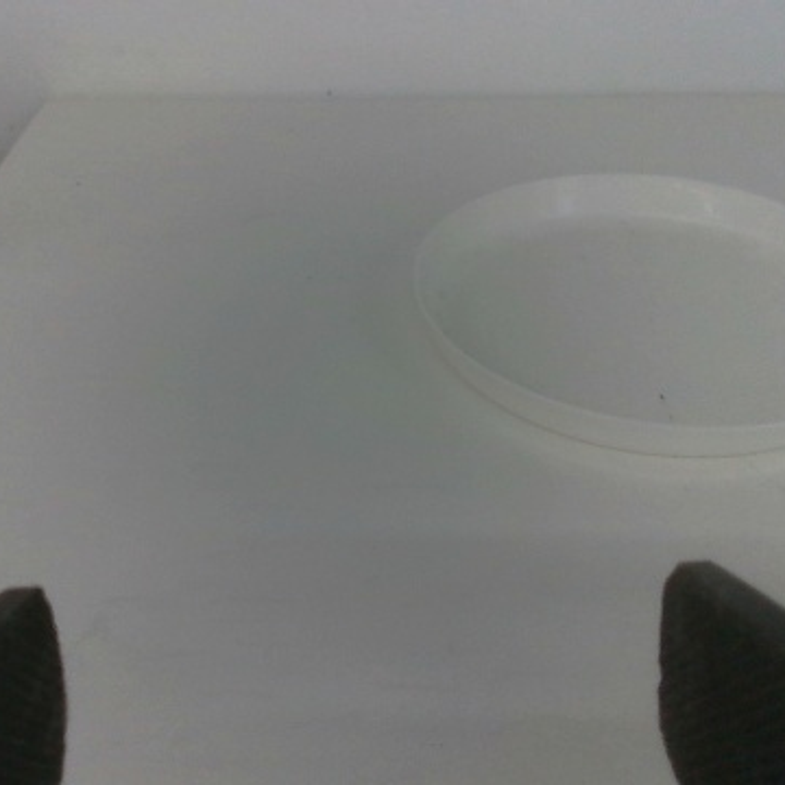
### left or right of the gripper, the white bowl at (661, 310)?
Right.

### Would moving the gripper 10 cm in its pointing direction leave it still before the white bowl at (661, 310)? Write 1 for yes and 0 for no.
1

